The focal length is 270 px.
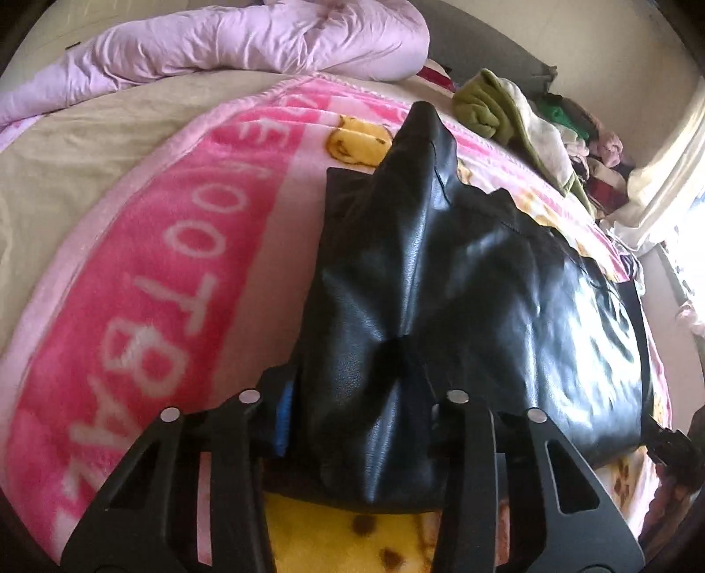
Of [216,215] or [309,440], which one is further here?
[216,215]

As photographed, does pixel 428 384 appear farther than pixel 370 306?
No

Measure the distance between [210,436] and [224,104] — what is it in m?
0.328

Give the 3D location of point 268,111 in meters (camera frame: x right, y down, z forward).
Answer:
(-0.095, -0.193, 0.256)

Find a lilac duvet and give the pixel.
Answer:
[246,39]

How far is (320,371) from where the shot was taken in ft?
0.318

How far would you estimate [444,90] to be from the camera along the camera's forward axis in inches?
41.89

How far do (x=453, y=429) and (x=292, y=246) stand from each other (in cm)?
13.0

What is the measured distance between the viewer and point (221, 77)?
0.381 m

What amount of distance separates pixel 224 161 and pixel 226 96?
0.826 ft

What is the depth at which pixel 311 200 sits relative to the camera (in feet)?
0.628

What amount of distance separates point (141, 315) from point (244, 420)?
0.290 feet

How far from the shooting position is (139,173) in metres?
0.160

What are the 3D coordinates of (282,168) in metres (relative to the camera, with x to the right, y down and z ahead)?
(-0.058, -0.094, 0.208)

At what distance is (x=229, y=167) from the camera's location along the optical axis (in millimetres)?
187

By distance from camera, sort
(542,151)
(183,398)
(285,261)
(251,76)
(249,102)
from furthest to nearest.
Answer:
(542,151), (251,76), (249,102), (285,261), (183,398)

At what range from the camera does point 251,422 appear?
0.068 m

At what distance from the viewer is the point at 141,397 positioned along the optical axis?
0.086 metres
